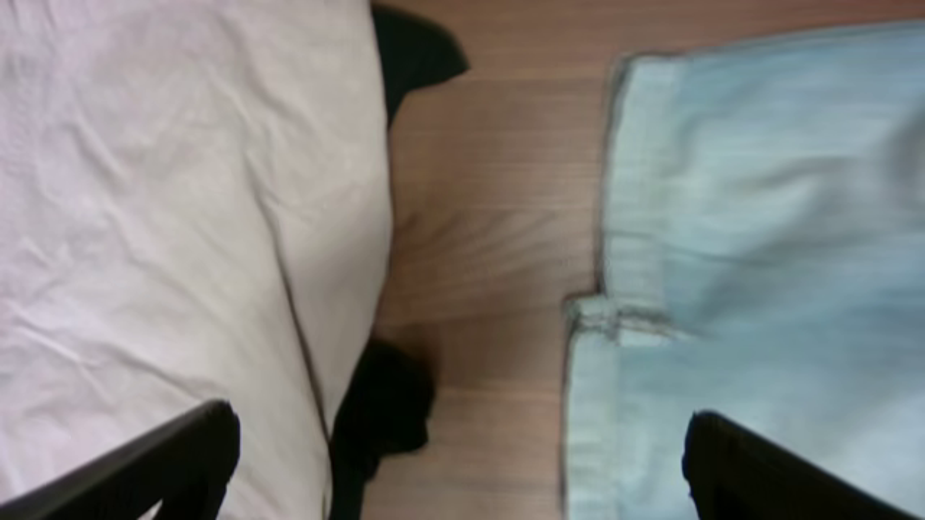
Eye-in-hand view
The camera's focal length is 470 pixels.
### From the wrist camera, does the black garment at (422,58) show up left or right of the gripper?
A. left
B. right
A

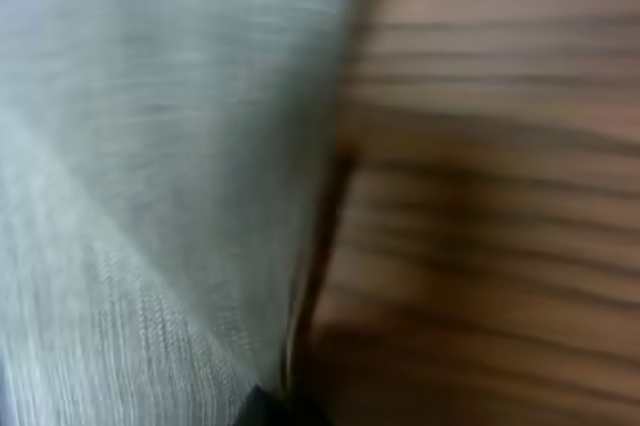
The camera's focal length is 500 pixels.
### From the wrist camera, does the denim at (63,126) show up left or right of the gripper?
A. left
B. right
A

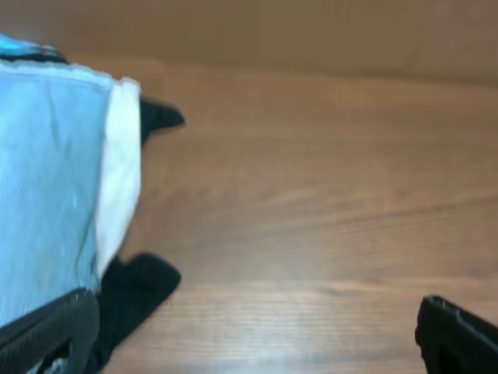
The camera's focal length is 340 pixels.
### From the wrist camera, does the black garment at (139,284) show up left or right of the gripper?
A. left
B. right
A

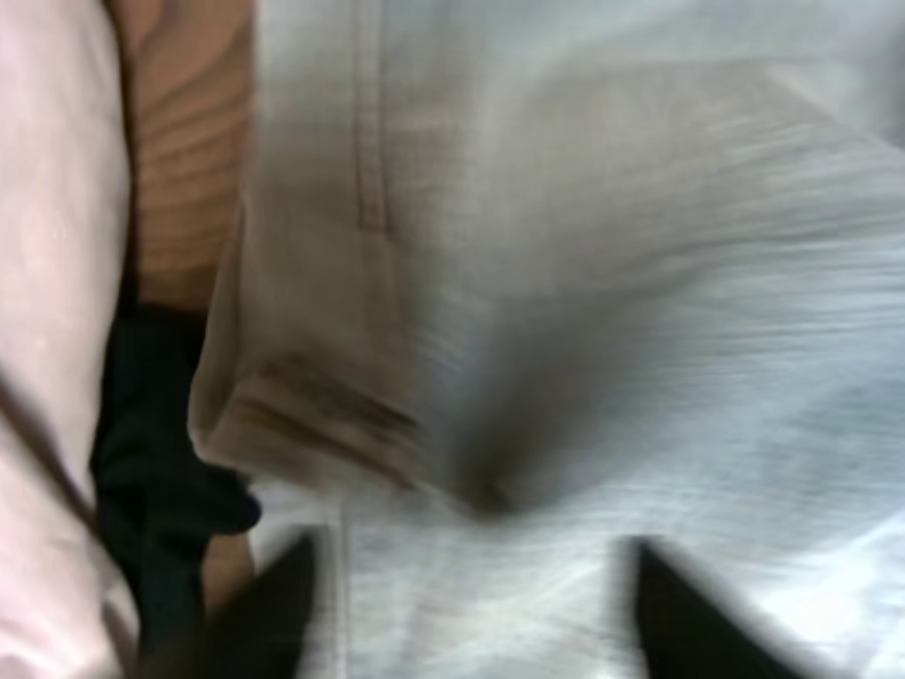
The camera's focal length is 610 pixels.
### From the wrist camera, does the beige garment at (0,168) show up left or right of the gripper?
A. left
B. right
A

